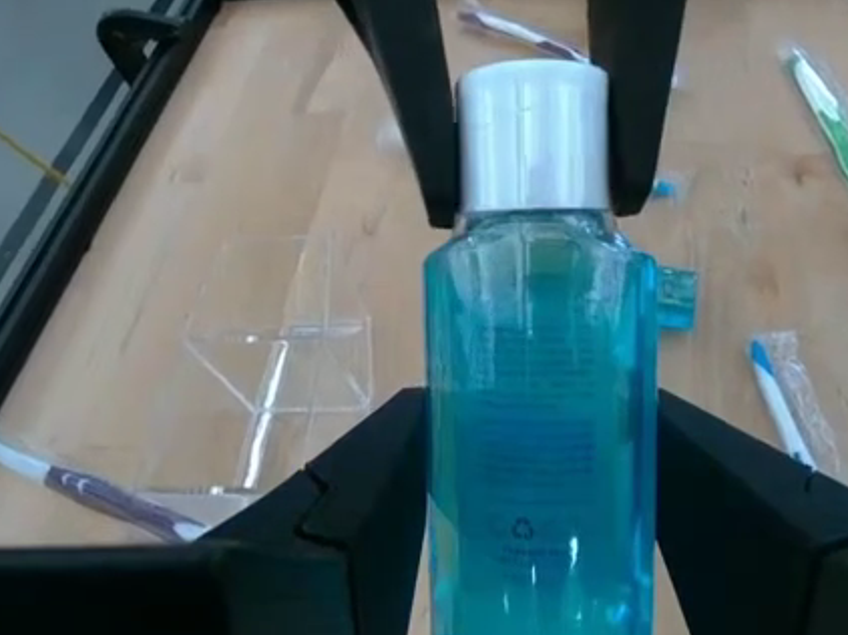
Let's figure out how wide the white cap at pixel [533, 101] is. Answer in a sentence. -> A gripper closing on the white cap at pixel [533, 101] needs an opening of about 2.1cm.
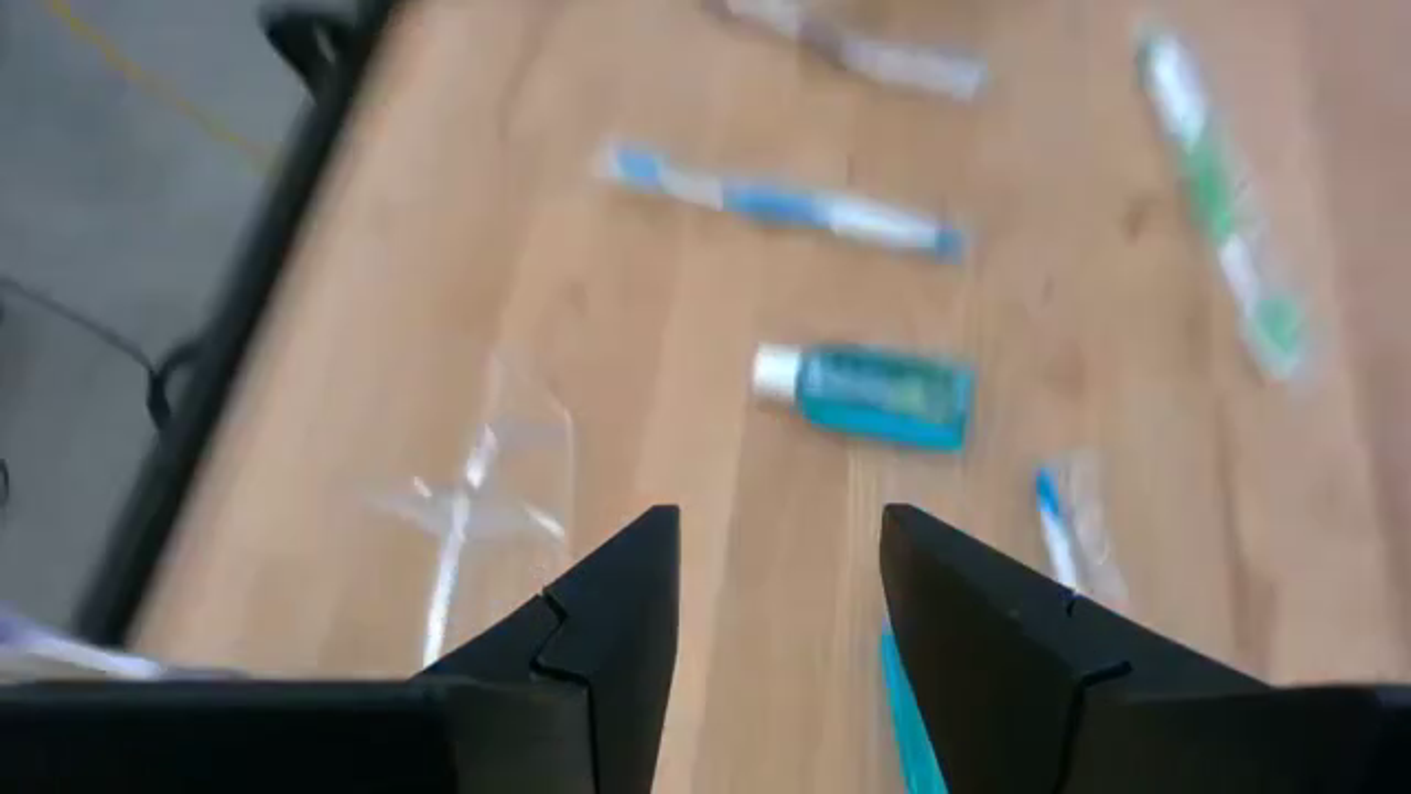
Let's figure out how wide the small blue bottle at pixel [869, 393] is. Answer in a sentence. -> A gripper closing on the small blue bottle at pixel [869, 393] needs an opening of about 3.7cm.
